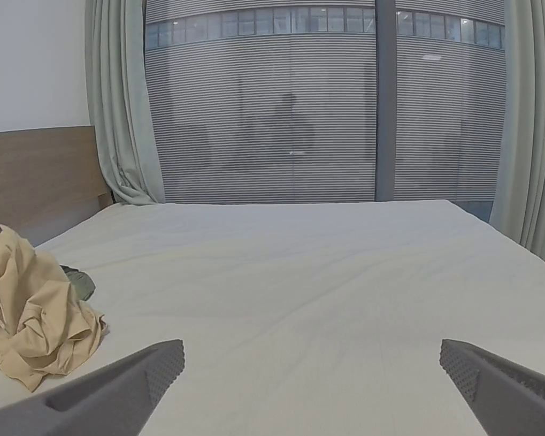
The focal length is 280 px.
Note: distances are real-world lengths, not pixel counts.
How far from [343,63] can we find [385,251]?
109.1 centimetres

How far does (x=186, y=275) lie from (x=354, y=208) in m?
0.827

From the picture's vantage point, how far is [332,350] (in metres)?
0.473

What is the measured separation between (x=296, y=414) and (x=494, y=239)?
90.9 centimetres

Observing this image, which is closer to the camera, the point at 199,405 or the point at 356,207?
the point at 199,405

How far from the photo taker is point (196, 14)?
1.362 m

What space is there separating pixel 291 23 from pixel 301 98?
17.01 inches

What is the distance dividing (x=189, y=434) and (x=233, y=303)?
0.324 m

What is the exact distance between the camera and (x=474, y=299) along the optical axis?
20.85 inches

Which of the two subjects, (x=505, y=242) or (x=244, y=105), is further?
(x=244, y=105)

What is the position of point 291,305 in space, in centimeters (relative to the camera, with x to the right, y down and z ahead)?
(3.9, 19.7, 61.5)

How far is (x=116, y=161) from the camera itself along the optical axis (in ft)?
4.748

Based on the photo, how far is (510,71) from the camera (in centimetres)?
101.4

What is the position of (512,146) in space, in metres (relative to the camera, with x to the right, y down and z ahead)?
(1.238, -0.365, 1.101)

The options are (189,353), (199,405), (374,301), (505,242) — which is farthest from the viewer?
(505,242)

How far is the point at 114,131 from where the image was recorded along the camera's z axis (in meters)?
1.406

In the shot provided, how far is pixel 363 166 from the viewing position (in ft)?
4.986

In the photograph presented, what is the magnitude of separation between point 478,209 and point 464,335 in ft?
4.148

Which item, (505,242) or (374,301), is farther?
(505,242)

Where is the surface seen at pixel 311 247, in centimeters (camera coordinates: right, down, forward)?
(12.6, 9.8, 90.3)

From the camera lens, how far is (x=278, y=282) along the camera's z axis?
71.9 centimetres

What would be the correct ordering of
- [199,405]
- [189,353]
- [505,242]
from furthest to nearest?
[505,242] > [189,353] > [199,405]

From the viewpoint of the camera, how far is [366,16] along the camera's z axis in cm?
126.2
